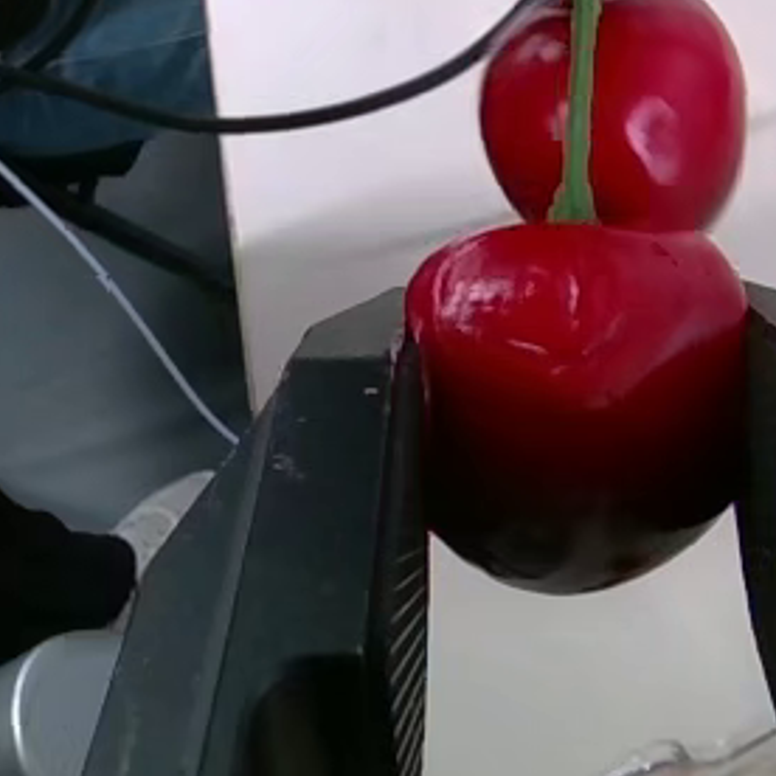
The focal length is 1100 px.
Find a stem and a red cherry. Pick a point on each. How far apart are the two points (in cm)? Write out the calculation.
Stem: at (577, 133), depth ≈ 10.0 cm
Red cherry: at (577, 344), depth ≈ 8.1 cm
Difference across the image ≈ 1.7 cm
Depth difference = 10.0 − 8.1 = 1.9 cm
Distance = √(difference across the image² + depth difference²) = √(1.7² + 1.9²) = 2.5 cm
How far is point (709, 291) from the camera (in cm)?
8.6
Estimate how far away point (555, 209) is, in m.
0.104
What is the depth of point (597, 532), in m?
0.083
